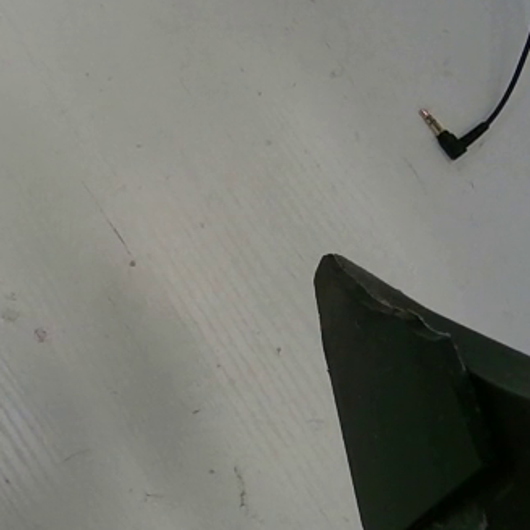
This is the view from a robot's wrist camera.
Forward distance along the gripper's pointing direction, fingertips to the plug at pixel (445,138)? ~0.128m.
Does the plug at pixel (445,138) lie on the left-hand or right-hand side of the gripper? Right.
